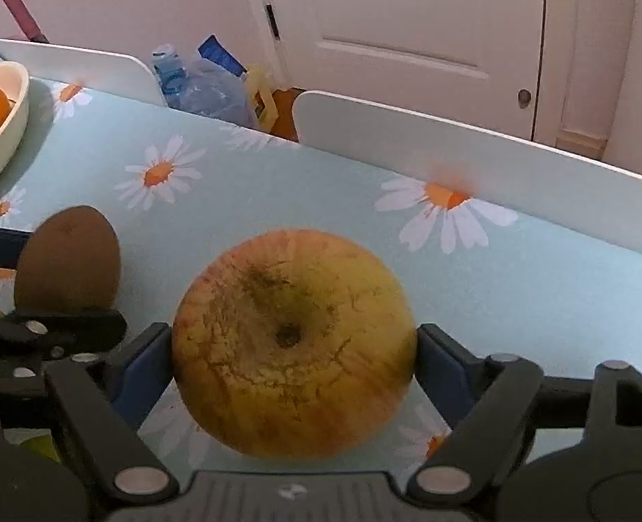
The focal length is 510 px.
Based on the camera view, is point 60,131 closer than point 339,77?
Yes

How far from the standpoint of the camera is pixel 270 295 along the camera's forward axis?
139 mm

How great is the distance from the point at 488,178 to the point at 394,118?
0.158 feet

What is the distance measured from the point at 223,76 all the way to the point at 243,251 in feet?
3.105

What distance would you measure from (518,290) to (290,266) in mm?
100

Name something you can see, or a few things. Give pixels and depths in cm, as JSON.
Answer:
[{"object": "apple", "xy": [294, 341], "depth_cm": 13.6}]

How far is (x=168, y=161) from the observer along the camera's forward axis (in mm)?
272

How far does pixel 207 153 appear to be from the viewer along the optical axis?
269 mm

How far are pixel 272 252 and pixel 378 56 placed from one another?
4.139 feet

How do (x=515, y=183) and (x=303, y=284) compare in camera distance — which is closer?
(x=303, y=284)

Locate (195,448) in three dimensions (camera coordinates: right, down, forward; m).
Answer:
(-0.045, 0.070, 0.177)

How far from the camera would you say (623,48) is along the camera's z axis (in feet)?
2.878

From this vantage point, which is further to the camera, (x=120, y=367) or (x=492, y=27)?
(x=492, y=27)

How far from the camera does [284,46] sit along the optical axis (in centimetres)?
141.7

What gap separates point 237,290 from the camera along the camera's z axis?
13.9 centimetres

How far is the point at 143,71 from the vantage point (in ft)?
0.940

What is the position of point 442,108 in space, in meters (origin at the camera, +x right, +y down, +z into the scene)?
(0.329, -0.401, 1.302)

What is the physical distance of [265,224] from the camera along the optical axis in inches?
9.17
